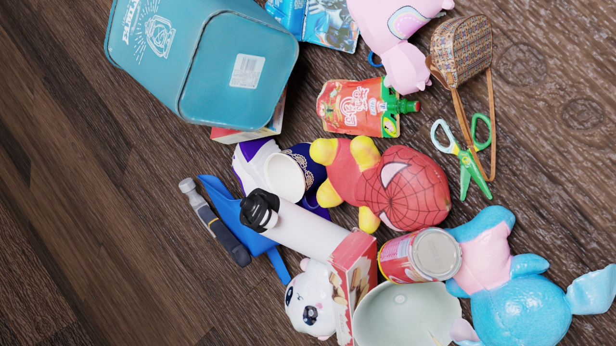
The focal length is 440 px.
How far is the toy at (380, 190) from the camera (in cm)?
62.8
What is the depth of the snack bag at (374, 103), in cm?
63.7
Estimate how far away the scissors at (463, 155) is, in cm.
58.4
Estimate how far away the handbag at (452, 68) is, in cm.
51.4
